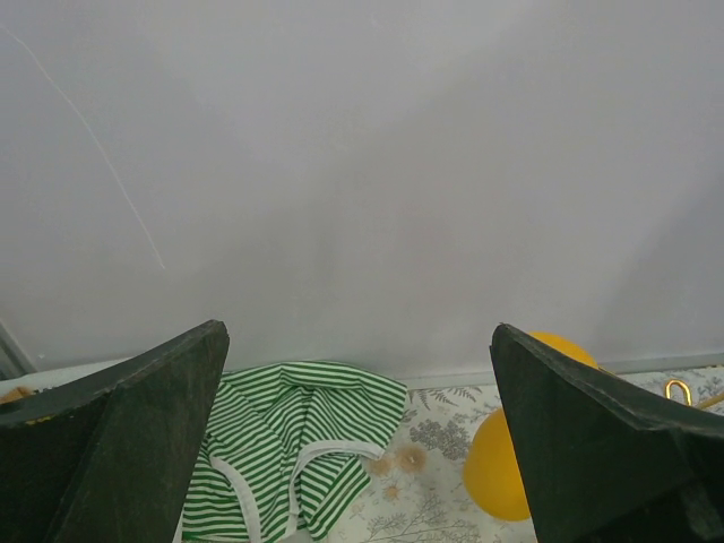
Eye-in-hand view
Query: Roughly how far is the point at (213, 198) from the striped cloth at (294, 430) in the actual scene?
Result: 316 mm
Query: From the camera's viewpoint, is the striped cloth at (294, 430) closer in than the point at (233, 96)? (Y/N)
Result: N
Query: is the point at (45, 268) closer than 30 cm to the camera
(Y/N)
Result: N
